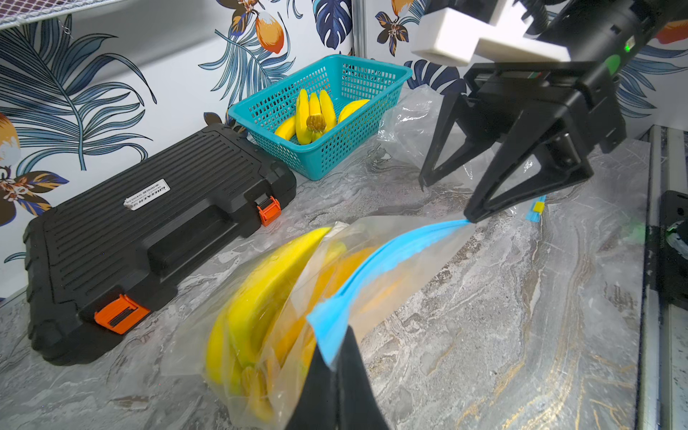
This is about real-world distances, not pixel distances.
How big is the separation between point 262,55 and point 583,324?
0.749 meters

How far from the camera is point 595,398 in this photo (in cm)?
23.9

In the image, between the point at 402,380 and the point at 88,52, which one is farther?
the point at 88,52

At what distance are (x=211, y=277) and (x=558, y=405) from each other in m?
0.444

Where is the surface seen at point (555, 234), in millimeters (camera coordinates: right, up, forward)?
(323, -44, 359)

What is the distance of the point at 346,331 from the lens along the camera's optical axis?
0.285 feet

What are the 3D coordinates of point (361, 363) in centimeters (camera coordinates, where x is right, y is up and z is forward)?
(0.7, -4.6, 7.3)

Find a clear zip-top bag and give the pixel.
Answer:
[282, 298]

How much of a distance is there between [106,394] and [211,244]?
19.3 cm

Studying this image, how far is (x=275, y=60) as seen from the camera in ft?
2.095

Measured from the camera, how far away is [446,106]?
0.725 feet

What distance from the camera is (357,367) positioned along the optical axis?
7.1 centimetres

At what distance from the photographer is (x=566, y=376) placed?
0.825 feet

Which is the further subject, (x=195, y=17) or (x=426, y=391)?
(x=195, y=17)

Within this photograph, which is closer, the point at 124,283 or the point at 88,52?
the point at 124,283

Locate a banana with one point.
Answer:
(260, 291)

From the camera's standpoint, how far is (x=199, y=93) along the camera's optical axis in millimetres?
514

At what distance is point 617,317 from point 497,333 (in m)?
0.141

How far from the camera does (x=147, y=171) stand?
1.421 feet
